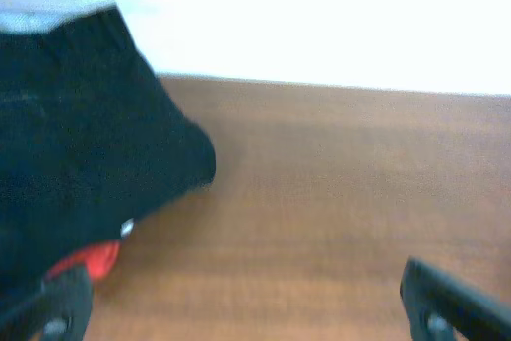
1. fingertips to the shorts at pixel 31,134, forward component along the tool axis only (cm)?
15.5 centimetres
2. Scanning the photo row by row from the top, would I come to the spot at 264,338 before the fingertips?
No
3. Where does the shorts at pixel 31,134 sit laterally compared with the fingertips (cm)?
Left by 16.5 centimetres
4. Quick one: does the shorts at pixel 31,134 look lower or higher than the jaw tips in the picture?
Higher
